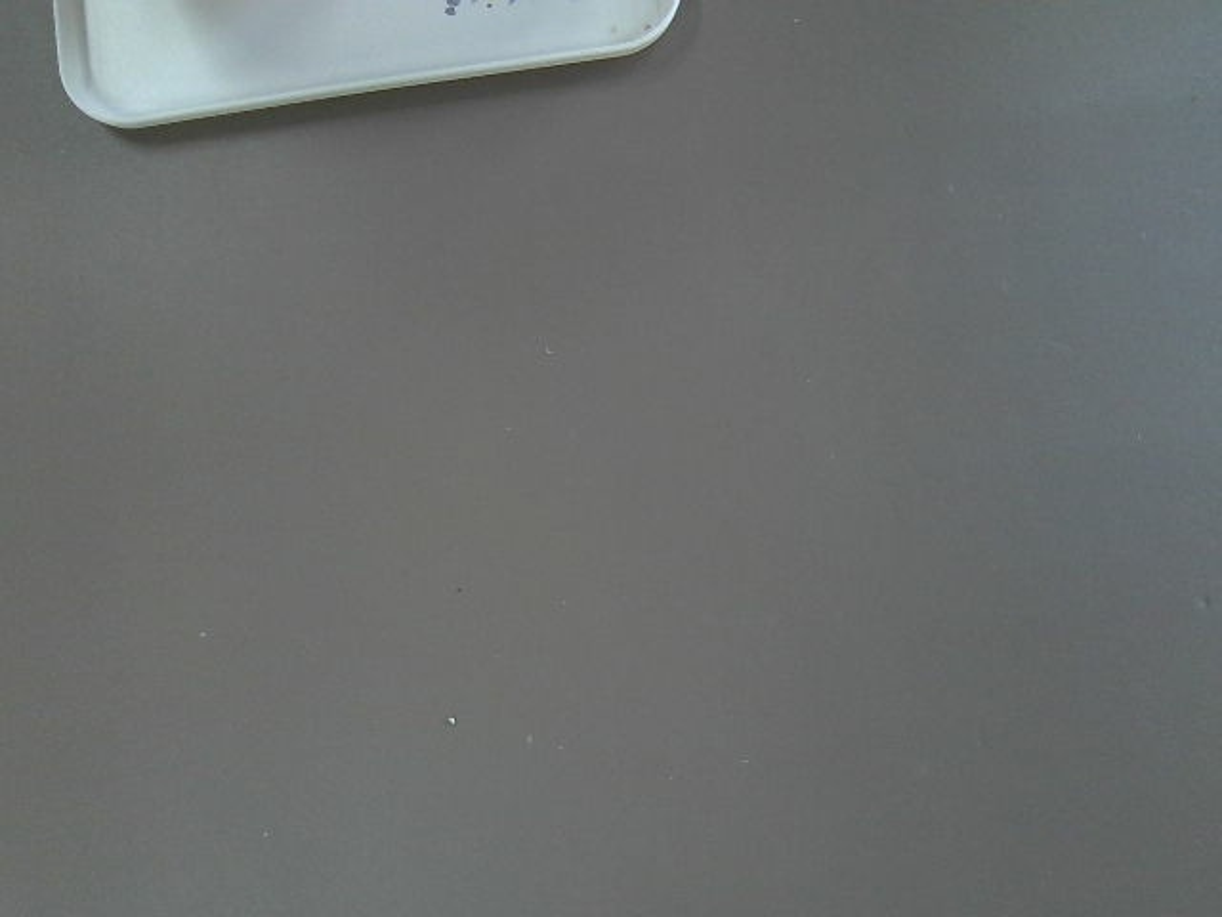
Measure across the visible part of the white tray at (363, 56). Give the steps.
Physical size ≈ 24.6 cm
Edge pixels: (58, 64), (558, 64)
Size in pixels = 558 − 58 = 500 px
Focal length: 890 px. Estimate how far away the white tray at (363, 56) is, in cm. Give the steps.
Distance = focal length × physical size / size in pixels = 890 × 24.6 / 500 = 43.8 cm
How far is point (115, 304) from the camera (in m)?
0.431
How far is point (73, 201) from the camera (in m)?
0.434
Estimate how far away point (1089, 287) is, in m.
0.423
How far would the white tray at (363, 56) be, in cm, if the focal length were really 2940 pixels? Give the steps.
Distance = focal length × physical size / size in pixels = 2940 × 24.6 / 500 = 144.6 cm
